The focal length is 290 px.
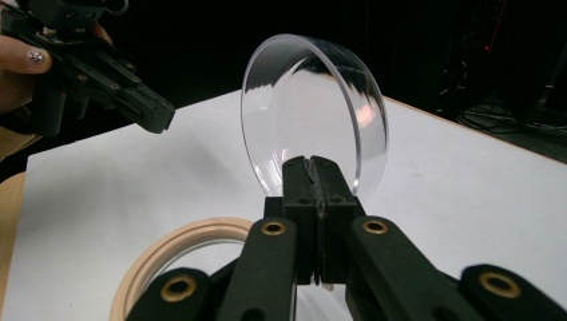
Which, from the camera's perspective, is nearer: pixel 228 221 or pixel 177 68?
pixel 228 221

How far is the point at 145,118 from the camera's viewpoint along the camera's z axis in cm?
24.0

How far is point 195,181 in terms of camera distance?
1.112ft

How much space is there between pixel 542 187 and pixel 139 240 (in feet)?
1.283

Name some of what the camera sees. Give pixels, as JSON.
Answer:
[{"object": "lid", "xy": [314, 113]}]

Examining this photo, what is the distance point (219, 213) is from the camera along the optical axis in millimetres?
292

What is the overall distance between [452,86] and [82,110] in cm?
189.1

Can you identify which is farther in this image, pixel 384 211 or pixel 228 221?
pixel 384 211

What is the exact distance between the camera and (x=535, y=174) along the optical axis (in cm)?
29.6

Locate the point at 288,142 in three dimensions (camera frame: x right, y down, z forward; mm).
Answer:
(3, -12, 191)

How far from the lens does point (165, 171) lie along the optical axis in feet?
1.179

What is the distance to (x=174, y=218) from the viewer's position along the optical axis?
29.3 centimetres

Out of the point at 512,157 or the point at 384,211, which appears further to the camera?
the point at 512,157

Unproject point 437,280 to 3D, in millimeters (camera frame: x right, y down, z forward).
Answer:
(28, 22, 52)

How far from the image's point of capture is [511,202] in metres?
0.268

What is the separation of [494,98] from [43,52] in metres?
2.050

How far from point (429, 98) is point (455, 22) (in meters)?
0.396

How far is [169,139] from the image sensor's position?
16.68 inches
